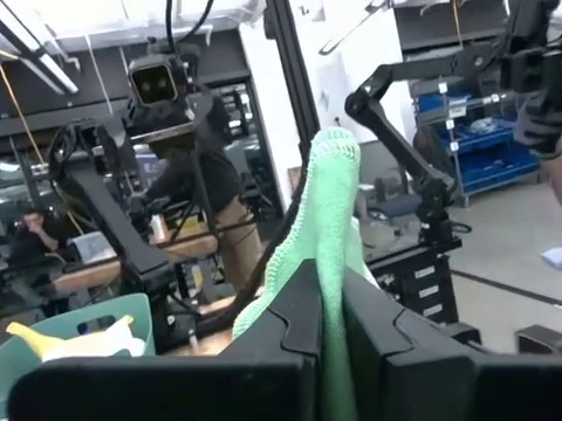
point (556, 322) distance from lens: 182.7 centimetres
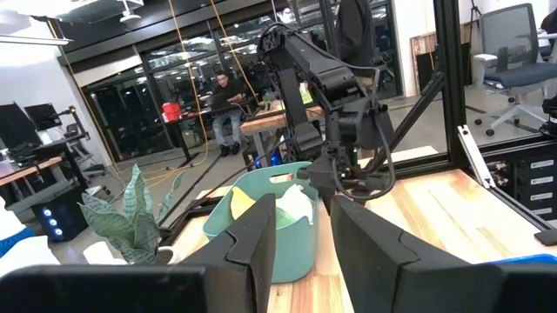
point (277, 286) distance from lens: 47.8 centimetres
